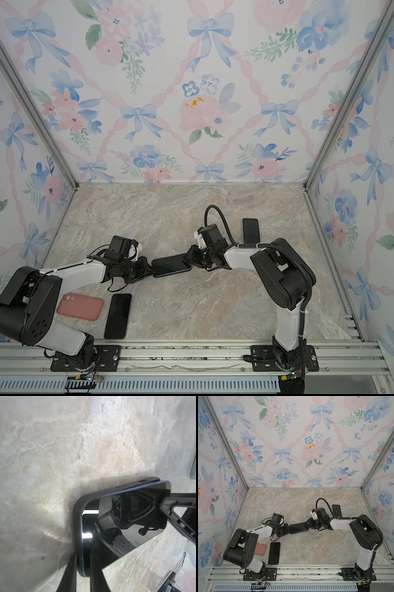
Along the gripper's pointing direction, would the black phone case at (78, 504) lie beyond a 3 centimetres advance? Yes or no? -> no
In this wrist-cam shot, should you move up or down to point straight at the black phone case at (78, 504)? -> up
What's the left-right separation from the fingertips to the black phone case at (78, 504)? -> left: 0.3 centimetres
